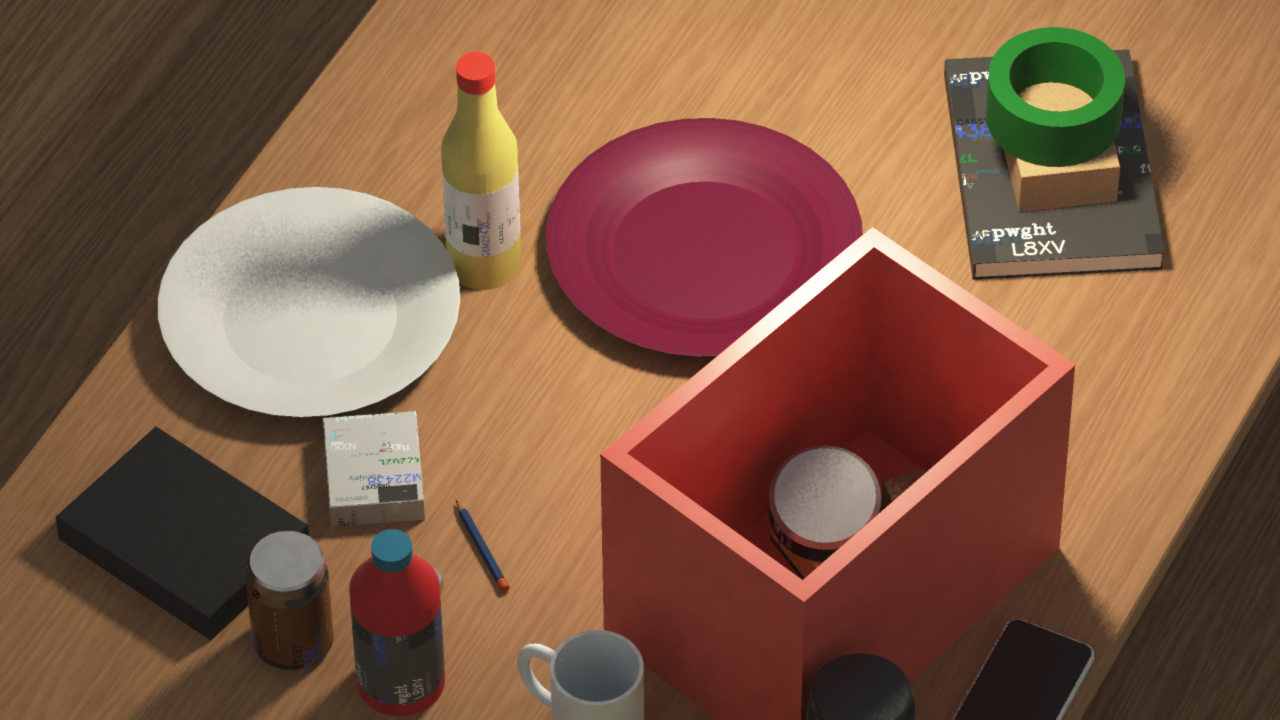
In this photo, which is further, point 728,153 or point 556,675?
point 728,153

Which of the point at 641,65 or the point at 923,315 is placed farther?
the point at 641,65

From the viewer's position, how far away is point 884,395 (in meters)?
4.136

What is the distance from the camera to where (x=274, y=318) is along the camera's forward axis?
13.982ft

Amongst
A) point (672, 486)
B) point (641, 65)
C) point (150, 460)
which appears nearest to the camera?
point (672, 486)

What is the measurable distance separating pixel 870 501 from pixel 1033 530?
12.8cm

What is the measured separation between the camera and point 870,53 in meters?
4.449

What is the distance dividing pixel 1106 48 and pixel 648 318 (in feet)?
1.414

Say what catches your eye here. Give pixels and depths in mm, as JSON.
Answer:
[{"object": "box", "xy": [373, 469], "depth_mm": 4134}]

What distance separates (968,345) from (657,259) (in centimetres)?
38.0

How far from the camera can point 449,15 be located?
448.0 cm

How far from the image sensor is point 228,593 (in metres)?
4.052

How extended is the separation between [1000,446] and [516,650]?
0.414 metres

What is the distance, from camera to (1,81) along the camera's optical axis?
5.286 metres

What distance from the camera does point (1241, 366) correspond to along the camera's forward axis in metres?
4.228

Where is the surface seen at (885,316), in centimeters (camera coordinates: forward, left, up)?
(406.7, -18.7, 3.3)

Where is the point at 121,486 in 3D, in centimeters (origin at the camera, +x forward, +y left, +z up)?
(412.0, 40.1, -9.8)

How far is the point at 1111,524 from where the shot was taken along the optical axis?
13.538 feet
